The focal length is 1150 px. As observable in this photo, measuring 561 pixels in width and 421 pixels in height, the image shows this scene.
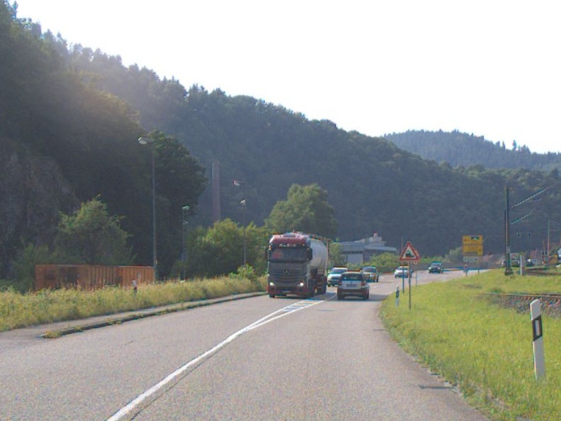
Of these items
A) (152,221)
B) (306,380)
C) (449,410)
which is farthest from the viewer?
(152,221)

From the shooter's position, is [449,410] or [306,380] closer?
[449,410]

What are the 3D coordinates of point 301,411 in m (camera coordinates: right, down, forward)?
(0.24, 2.20, 13.11)

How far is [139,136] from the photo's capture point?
200 feet

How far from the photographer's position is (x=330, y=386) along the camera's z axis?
53.0 ft

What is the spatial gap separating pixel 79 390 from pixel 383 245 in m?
31.2

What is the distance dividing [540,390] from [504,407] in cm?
45

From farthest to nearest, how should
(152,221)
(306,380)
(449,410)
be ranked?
(152,221)
(306,380)
(449,410)

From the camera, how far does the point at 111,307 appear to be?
41.7 m

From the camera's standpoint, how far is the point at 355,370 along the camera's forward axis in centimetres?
1899

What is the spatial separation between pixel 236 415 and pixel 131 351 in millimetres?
10291

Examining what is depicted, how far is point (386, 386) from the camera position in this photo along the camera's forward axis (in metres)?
16.2

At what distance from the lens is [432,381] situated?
1697cm

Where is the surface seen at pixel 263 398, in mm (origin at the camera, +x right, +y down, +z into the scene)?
(-215, 2279, 14465)

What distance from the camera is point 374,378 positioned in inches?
688

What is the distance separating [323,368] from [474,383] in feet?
13.2

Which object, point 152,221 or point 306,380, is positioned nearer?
point 306,380

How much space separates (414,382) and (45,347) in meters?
9.66

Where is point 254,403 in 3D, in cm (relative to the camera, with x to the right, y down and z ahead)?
(-31, 223, 1378)

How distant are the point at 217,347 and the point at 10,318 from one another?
8.31m

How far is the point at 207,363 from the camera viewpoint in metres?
19.9

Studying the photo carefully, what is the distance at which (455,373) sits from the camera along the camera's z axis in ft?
55.8
